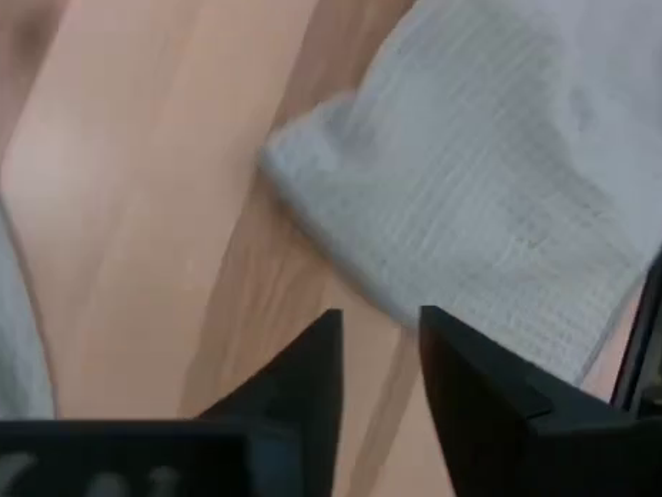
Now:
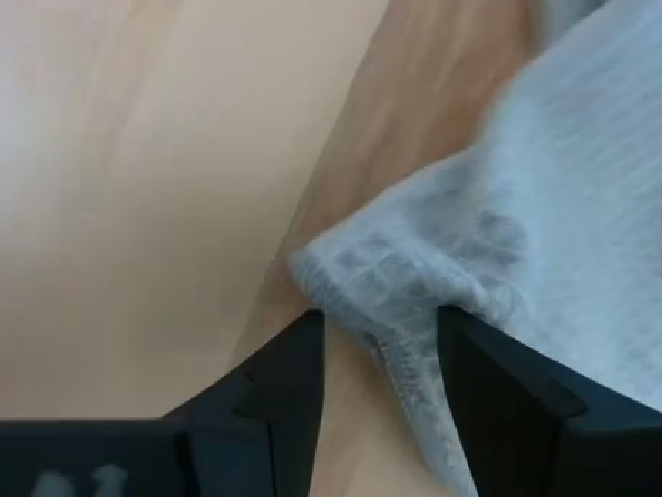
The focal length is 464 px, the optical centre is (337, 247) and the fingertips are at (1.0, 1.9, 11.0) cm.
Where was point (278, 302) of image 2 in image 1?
[256, 193]
